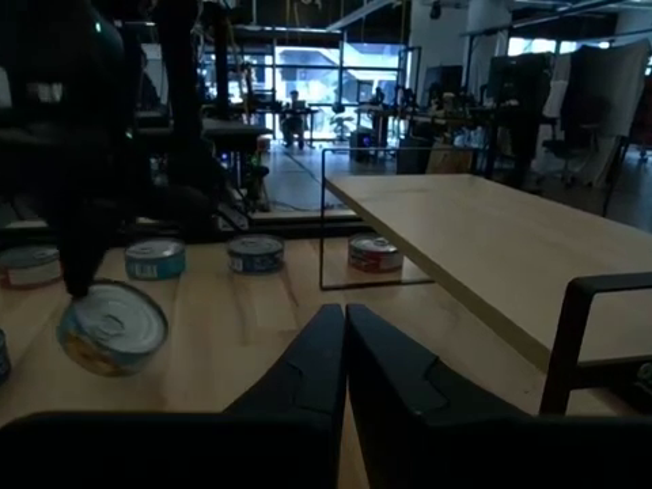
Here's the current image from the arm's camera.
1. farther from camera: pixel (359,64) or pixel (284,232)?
pixel (359,64)
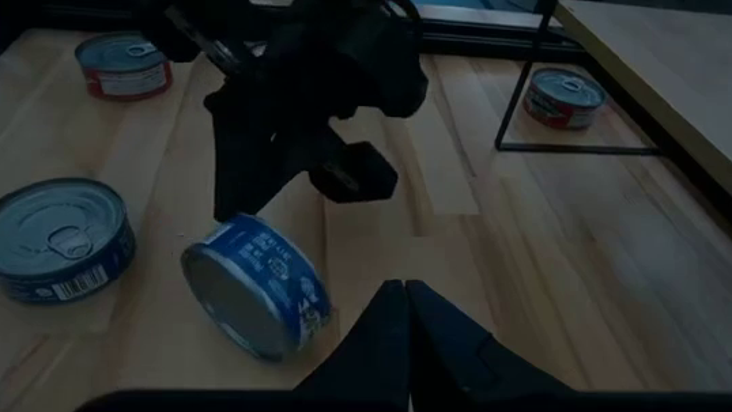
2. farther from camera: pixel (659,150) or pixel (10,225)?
pixel (659,150)
